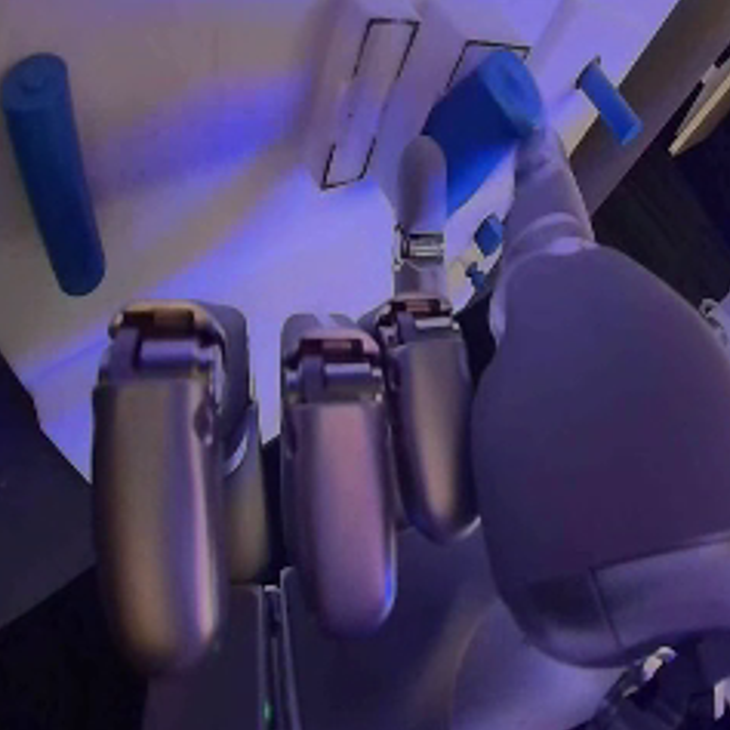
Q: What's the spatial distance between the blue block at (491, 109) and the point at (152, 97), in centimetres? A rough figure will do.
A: Approximately 9 centimeters.
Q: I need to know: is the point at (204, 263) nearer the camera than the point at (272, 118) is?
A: No
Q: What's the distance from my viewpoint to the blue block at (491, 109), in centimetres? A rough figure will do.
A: It's 10 centimeters away.
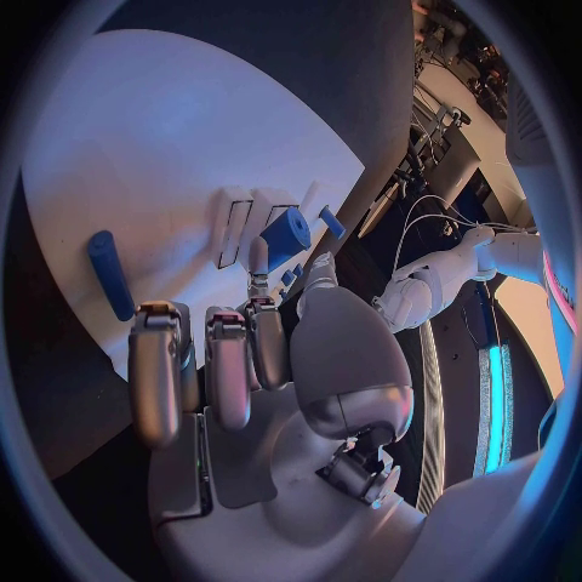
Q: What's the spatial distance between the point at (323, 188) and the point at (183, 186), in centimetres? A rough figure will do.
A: Approximately 17 centimeters.
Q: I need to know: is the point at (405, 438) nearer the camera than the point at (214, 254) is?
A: No
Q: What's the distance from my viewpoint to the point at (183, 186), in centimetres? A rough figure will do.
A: It's 7 centimeters away.
